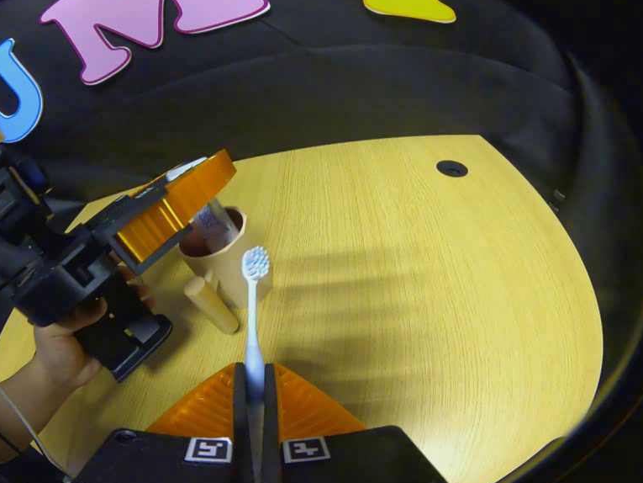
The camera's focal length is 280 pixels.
Operator: Would the spot at [447, 124] be more than 210 mm from the camera in this shot? Answer yes or no.
Robot: Yes.
Operator: Which of these two is further from the camera: the spot at [356, 147], the spot at [189, 421]?
Robot: spot at [356, 147]
Operator: Work out how far the spot at [212, 387] is from the camera's viewpoint. In mm, please.
Robot: 95
Operator: What distance is the spot at [366, 187] from the camera at? In mm, please.
Robot: 379
Operator: Along the viewing direction, how far away is the spot at [366, 112]? In mm, please.
Robot: 433
Operator: How far does the camera sit from the spot at [300, 130]? In mm, please.
Robot: 469
